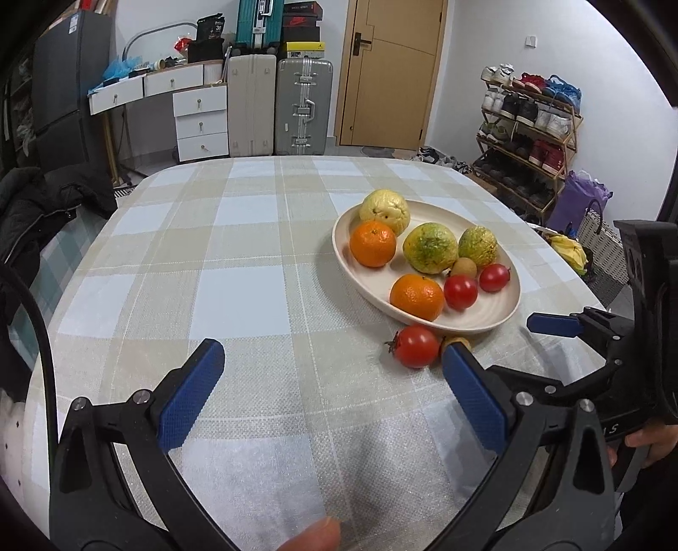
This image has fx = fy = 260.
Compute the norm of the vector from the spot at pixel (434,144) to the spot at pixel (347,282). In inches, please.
Roughly 100.8 in
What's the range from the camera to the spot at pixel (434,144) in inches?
Roughly 88.5 in
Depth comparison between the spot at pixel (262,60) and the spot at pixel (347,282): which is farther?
The spot at pixel (262,60)
